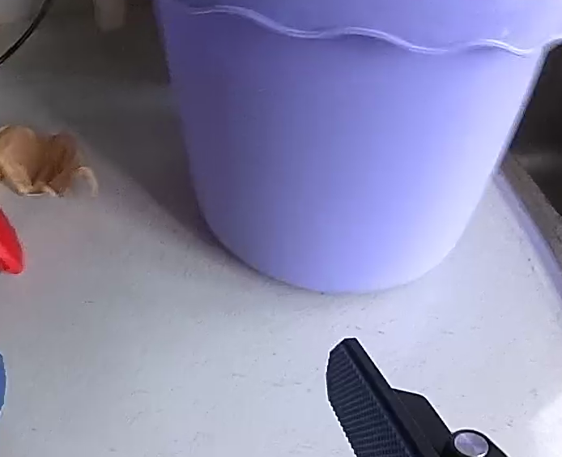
Of the point at (340,104) and the point at (183,198), which sits deeper in the scene?
Answer: The point at (183,198)
Say how far the point at (511,313) is from the point at (543,356).
Answer: Approx. 0.030 m
checking depth order, the point at (239,139) or the point at (543,356) nearer the camera?
Answer: The point at (239,139)
Measured from the camera, is the point at (66,58) farther than the point at (222,333)?
Answer: Yes
Checking: how far is the point at (511,313) from my camera right now?
Answer: Approx. 0.241 m
